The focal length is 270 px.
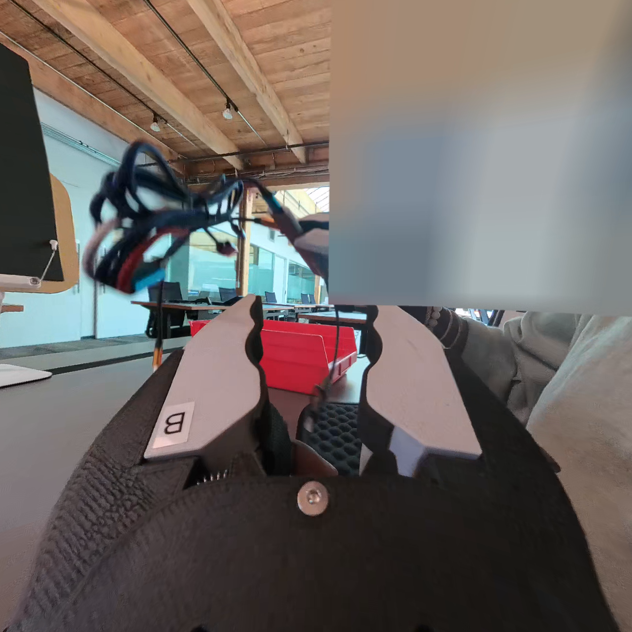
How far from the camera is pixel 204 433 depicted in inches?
2.66

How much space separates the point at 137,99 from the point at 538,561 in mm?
5274

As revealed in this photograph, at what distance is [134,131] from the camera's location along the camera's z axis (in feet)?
13.764

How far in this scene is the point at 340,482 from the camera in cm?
5.3

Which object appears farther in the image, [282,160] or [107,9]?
[282,160]

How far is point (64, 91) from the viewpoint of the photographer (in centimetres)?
332.2

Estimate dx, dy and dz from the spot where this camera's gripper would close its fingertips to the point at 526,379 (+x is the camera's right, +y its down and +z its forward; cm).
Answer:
(24.8, 7.9, 15.6)

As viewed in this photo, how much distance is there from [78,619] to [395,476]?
5.2 cm

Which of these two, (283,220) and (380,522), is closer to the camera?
(380,522)

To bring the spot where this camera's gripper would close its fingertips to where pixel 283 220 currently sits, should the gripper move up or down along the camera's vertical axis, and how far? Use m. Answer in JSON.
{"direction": "up", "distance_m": 0.076}

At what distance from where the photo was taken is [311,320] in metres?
2.062

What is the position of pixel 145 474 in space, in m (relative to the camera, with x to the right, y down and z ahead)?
(-0.037, 0.035, 0.058)

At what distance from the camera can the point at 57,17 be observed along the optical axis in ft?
7.502

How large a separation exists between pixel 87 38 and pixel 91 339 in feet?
12.658

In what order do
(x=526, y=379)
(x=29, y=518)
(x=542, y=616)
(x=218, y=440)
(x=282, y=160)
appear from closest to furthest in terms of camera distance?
(x=542, y=616) < (x=218, y=440) < (x=29, y=518) < (x=526, y=379) < (x=282, y=160)

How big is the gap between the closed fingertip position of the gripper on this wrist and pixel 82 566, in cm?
12.6

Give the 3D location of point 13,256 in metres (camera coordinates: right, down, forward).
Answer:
(-0.489, -0.095, 0.428)

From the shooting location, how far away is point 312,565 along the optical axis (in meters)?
0.041

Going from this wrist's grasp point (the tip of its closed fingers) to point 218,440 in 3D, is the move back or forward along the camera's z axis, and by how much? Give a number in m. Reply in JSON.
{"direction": "back", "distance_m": 0.088}

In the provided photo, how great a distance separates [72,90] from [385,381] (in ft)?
17.738

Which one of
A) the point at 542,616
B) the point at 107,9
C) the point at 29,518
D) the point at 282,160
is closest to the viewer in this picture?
the point at 542,616

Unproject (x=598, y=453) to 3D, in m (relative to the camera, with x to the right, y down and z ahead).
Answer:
(0.159, 0.077, 0.149)

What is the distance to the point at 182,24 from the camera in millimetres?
2572

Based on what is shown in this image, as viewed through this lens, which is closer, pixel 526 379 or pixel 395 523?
pixel 395 523

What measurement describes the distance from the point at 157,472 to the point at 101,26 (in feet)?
13.949

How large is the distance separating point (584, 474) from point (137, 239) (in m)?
0.275

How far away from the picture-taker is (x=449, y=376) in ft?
0.279
